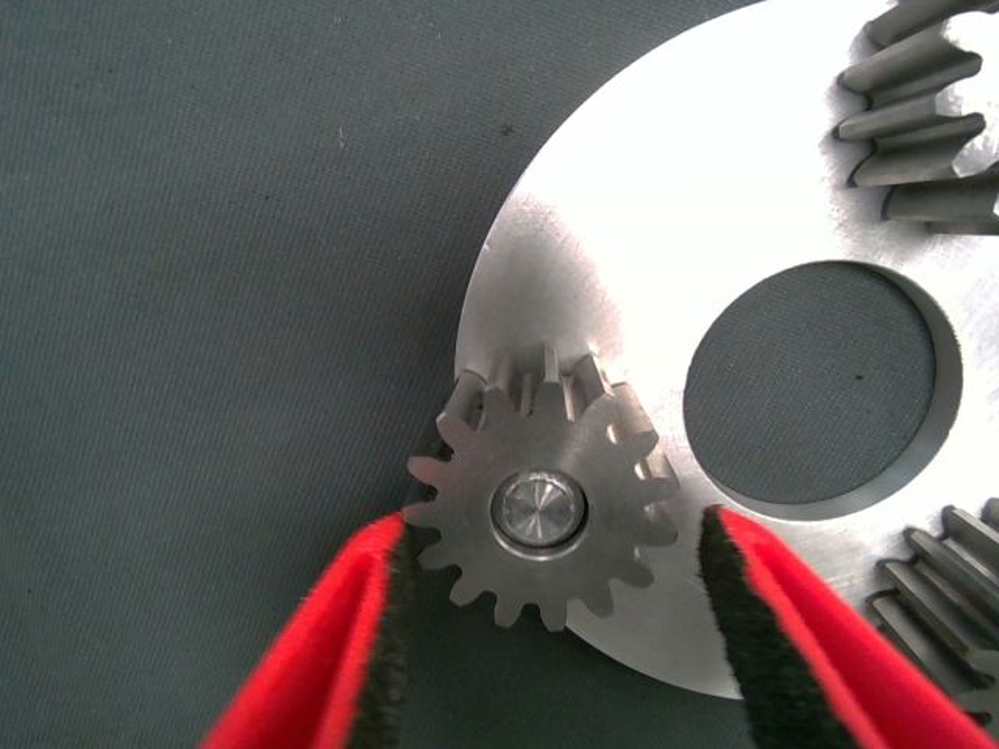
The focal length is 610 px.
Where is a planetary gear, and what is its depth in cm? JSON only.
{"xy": [556, 482], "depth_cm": 8.9}
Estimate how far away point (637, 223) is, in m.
0.105
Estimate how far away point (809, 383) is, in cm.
11.6
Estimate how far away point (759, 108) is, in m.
0.099
